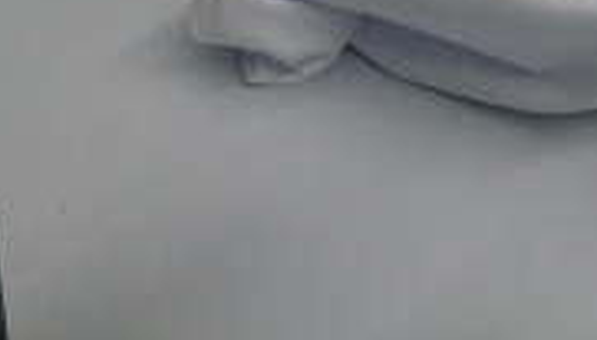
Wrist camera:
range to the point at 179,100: 8.6 inches
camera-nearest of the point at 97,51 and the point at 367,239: The point at 367,239
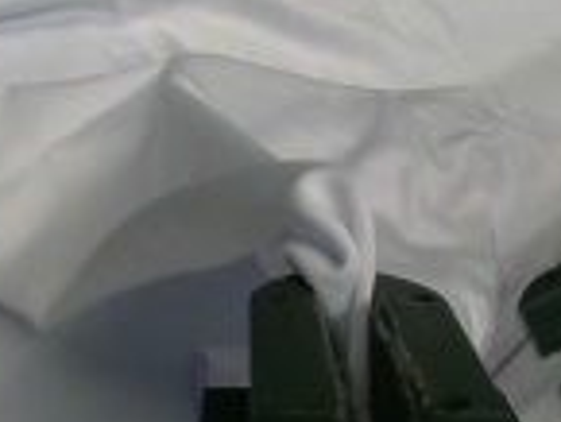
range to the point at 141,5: 12.5 inches
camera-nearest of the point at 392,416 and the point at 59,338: The point at 392,416
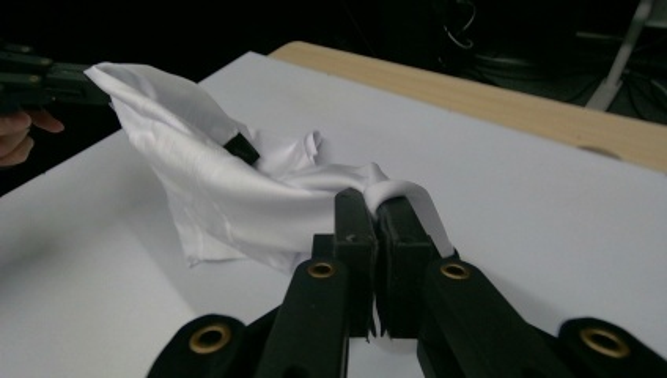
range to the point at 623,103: 52.0 inches
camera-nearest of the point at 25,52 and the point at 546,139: The point at 25,52
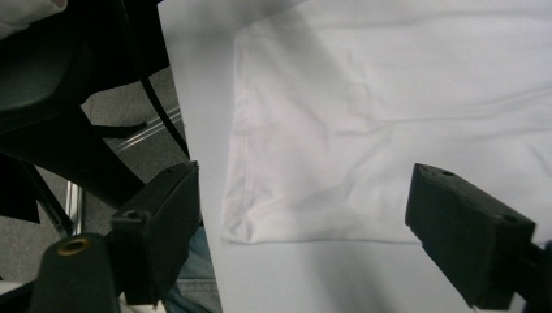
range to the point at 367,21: 8.7 inches
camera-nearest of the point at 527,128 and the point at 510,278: The point at 510,278
